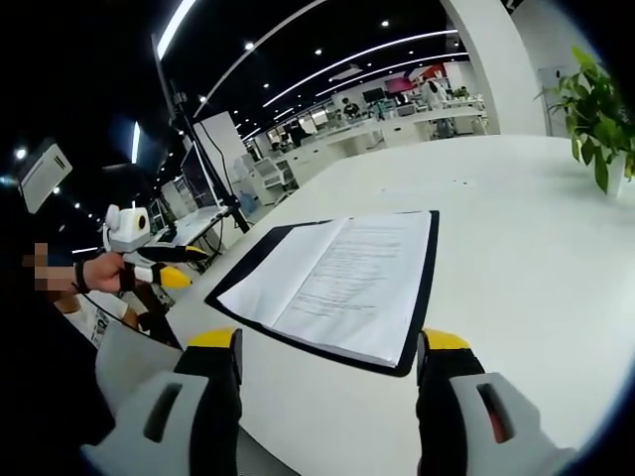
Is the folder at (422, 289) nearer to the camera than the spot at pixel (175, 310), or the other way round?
Should be the folder at (422, 289).
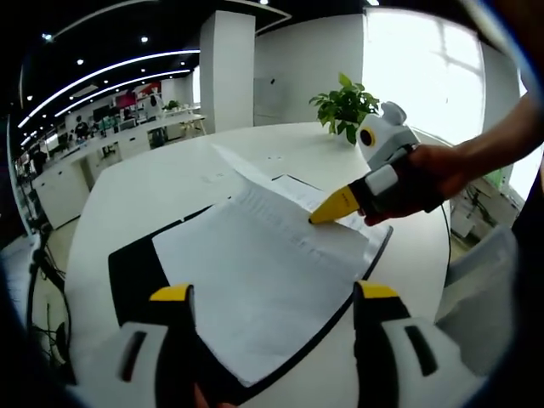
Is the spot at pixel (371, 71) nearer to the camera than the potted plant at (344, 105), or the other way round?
Should be the potted plant at (344, 105).
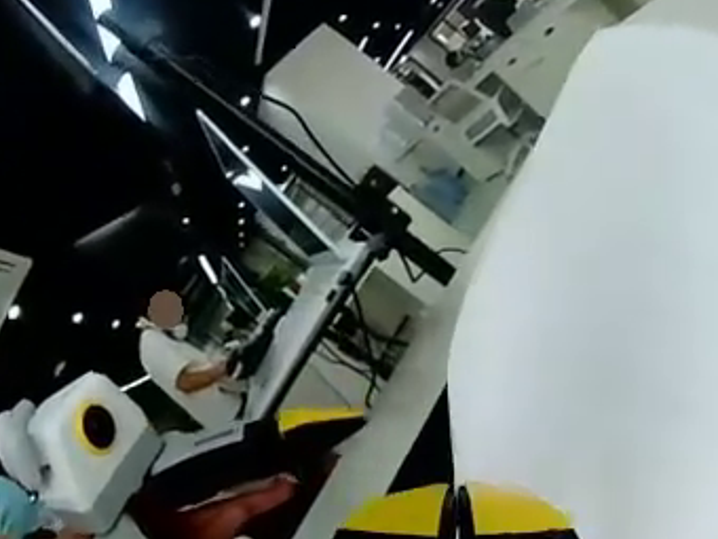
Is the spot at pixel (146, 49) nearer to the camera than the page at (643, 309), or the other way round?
Should be the page at (643, 309).
